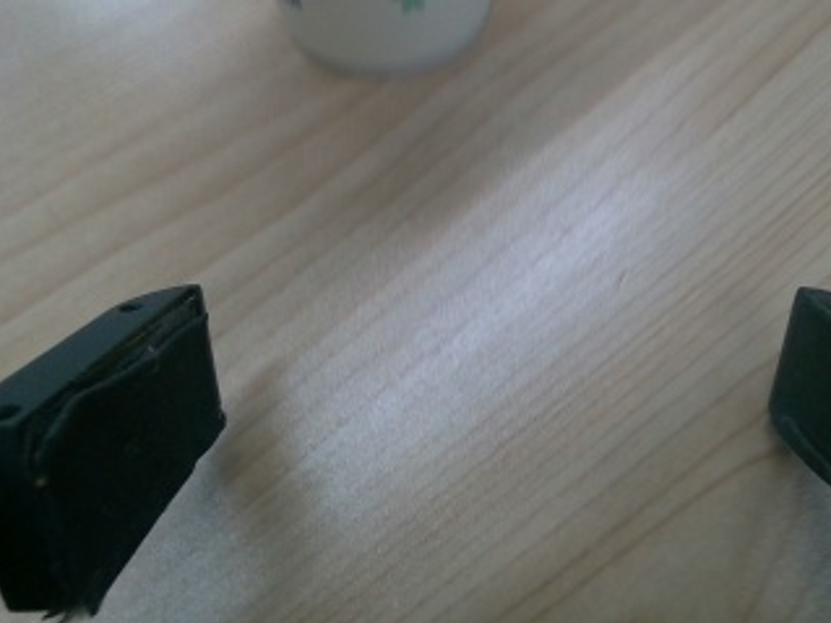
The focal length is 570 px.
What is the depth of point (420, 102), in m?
0.128
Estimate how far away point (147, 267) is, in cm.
11.3
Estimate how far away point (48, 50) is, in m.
0.142
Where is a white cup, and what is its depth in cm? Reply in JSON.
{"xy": [381, 29], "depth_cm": 12.8}
